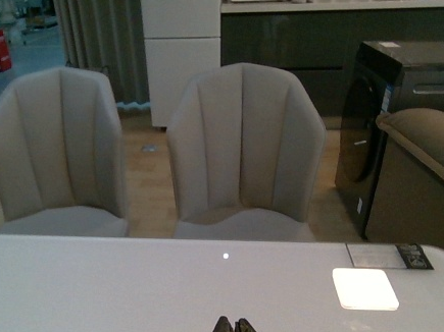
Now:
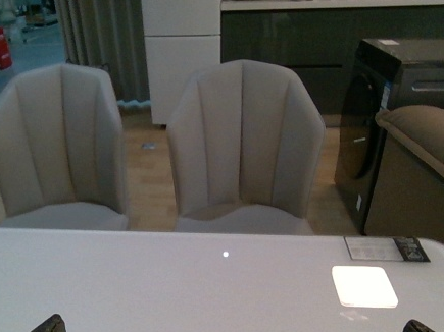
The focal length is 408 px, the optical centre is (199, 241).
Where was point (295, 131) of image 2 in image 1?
[296, 135]
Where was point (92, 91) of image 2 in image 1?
[91, 94]
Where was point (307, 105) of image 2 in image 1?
[308, 108]
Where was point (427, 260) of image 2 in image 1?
[430, 267]
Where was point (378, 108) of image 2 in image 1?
[378, 111]
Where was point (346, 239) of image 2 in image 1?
[348, 246]
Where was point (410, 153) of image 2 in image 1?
[412, 156]
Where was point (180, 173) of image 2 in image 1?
[179, 177]
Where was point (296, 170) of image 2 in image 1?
[297, 174]
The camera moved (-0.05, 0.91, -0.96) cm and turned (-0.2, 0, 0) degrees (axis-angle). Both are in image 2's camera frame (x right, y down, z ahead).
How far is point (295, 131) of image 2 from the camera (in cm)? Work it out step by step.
In image 1: (296, 135)
Lens distortion: small
Without the rotation = (296, 135) rotated by (0.2, 0, 0) degrees = (296, 133)
Parallax in y = 133 − 131 = 2 px, too small to triangulate
Depth ≈ 114.0 cm
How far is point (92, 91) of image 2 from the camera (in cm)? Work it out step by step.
In image 1: (91, 94)
Lens distortion: small
Without the rotation = (91, 94) rotated by (0.2, 0, 0) degrees = (91, 92)
Parallax in x = 91 − 92 = -1 px, too small to triangulate
Depth ≈ 112.5 cm
